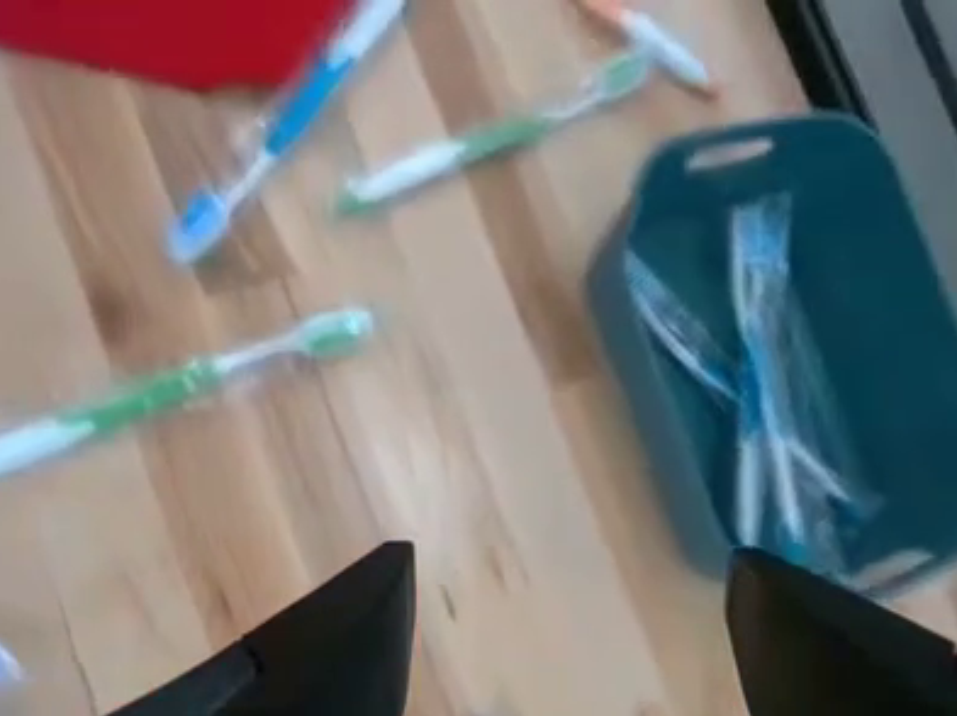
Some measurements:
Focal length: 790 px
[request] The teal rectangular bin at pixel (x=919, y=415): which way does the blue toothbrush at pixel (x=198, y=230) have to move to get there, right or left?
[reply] Right
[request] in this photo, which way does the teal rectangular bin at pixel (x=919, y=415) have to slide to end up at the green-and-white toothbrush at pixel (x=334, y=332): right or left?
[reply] Left
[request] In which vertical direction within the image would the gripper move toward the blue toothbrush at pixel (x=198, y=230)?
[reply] Up
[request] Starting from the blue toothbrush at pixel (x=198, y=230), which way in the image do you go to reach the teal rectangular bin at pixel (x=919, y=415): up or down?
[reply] Down
